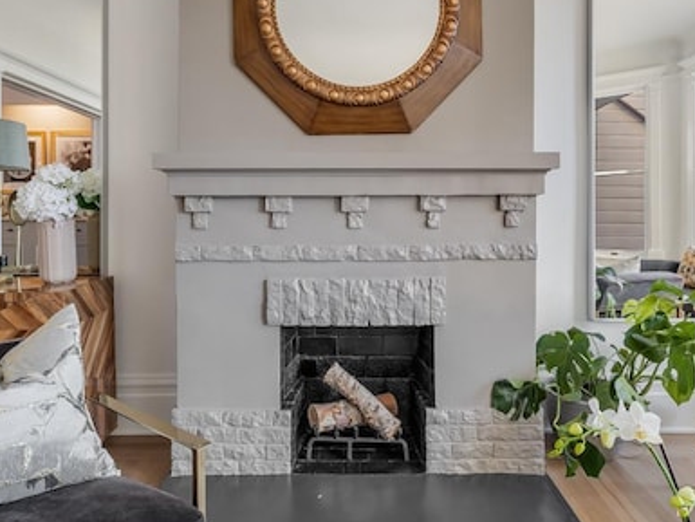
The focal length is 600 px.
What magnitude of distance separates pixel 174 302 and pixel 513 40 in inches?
80.3

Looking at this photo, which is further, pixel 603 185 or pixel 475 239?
pixel 603 185

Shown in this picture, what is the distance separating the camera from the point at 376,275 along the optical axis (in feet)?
8.17

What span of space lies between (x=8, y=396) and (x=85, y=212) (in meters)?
1.60

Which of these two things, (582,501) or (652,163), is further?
(652,163)

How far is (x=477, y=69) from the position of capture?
2489mm

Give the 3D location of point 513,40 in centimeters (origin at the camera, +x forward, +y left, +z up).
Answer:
(248, -71, 94)

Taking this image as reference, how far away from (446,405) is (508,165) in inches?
40.3

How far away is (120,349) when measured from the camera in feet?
10.1

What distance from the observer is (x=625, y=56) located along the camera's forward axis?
288cm

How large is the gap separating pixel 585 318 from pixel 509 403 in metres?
0.84

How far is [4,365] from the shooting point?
168 cm

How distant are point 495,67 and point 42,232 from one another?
7.08ft

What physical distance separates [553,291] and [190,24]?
214cm

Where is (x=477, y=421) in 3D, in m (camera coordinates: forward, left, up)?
(2.51, -0.54, -0.66)

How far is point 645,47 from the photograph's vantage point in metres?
2.87

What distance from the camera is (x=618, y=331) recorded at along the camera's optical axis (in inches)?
118

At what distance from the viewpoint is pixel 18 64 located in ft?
9.56

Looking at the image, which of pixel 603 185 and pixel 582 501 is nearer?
pixel 582 501

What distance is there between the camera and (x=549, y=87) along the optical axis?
2924 millimetres

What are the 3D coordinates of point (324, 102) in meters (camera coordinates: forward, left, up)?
(2.49, 0.10, 0.68)
